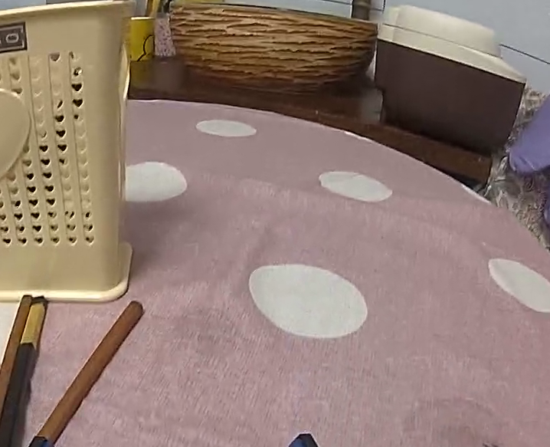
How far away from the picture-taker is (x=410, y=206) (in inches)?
16.45

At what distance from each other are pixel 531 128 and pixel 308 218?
0.492 metres

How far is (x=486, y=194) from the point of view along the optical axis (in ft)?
2.216

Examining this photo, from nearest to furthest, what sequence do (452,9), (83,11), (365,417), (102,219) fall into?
(83,11)
(365,417)
(102,219)
(452,9)

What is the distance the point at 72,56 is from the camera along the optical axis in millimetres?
180

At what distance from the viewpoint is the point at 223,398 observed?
193 mm

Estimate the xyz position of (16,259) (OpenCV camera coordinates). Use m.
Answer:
(-0.134, 0.015, 0.220)

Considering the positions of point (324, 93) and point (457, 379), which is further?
point (324, 93)

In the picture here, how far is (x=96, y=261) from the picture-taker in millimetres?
231

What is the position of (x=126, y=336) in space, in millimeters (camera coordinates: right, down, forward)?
(-73, 55, 218)

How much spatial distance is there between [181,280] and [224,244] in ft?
0.164

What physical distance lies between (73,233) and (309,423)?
5.73 inches

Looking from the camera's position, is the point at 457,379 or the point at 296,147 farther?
the point at 296,147

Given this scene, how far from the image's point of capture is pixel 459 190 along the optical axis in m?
0.488

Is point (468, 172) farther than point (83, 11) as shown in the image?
Yes

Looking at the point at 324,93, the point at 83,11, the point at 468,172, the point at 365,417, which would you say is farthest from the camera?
the point at 324,93

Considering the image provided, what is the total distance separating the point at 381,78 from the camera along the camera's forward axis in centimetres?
68.4

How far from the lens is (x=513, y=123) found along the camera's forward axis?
63.9cm

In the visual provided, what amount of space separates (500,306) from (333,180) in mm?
198

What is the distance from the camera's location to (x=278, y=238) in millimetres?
327

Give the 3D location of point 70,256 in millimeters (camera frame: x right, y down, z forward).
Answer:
(-104, 15, 226)

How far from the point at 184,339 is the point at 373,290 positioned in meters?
0.125

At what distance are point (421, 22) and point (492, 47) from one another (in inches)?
4.17
